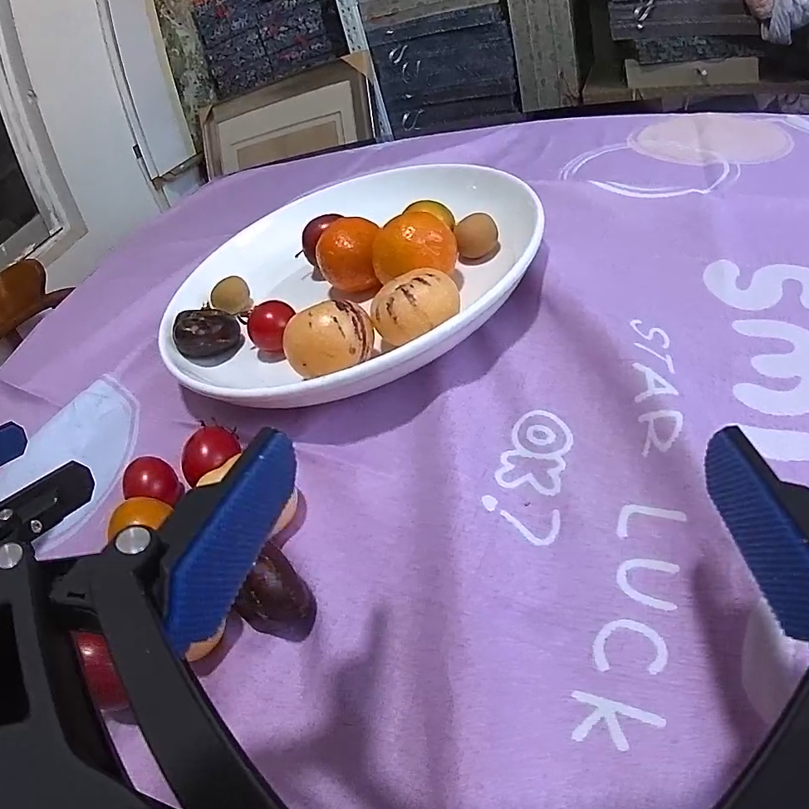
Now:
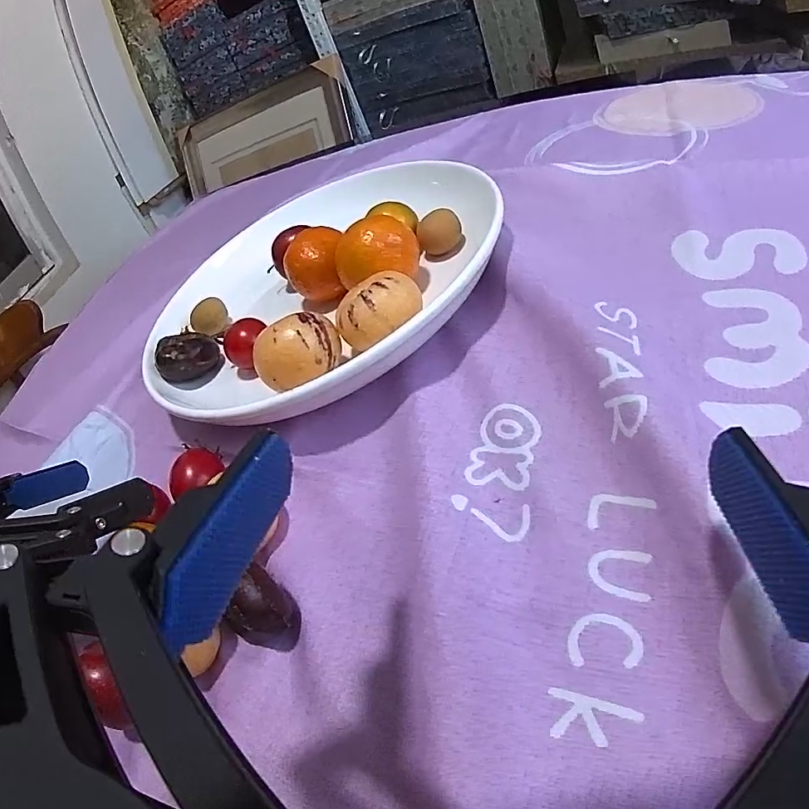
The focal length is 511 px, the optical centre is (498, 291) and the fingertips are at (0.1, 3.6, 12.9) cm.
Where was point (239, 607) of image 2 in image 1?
[256, 594]
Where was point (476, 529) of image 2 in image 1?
[505, 531]
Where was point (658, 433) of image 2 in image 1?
[690, 449]
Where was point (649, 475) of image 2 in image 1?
[679, 488]
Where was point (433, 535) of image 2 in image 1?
[462, 533]
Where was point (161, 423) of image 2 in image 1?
[171, 399]
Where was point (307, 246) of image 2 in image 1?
[343, 235]
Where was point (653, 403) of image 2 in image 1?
[687, 420]
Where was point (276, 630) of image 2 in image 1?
[290, 619]
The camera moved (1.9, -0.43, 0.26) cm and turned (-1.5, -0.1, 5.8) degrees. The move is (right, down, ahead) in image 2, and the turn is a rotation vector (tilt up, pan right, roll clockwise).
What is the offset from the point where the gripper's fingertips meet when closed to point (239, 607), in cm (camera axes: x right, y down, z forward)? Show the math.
Same point in image 1: (256, 594)
Lens distortion: too large to triangulate
Depth ≈ 13.1 cm
Right of the camera ≈ -8.7 cm
Down from the camera ≈ 10.6 cm
From the fingertips = (right, down, depth) − fingertips = (-8.7, 10.6, 13.1) − (0.1, 3.6, 12.9) = (-8.8, 7.0, 0.2) cm
Between the fingers? no
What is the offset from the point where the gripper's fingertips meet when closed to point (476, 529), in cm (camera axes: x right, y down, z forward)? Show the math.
Same point in image 1: (505, 531)
Lens distortion: too large to triangulate
Depth ≈ 16.9 cm
Right of the camera ≈ -0.8 cm
Down from the camera ≈ 8.5 cm
From the fingertips = (right, down, depth) − fingertips = (-0.8, 8.5, 16.9) − (0.1, 3.6, 12.9) = (-0.9, 4.9, 4.0) cm
Between the fingers? no
